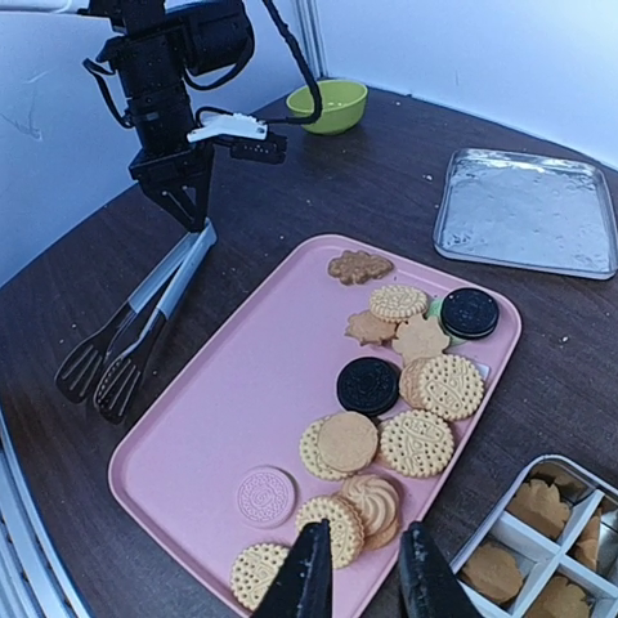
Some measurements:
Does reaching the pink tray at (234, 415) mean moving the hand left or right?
Easy: left.

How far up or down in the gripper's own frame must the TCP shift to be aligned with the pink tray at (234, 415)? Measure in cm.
For the arm to point straight at the pink tray at (234, 415), its up/down shift in the end effector's frame is 11.8 cm down.

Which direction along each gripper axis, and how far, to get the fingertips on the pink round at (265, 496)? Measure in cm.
Move the gripper 6.4 cm left, 14.0 cm down and 13.5 cm forward.

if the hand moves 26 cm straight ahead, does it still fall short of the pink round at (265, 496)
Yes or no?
no

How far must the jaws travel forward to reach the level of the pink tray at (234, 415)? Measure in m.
0.196 m ahead.

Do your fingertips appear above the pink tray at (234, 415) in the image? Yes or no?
No.

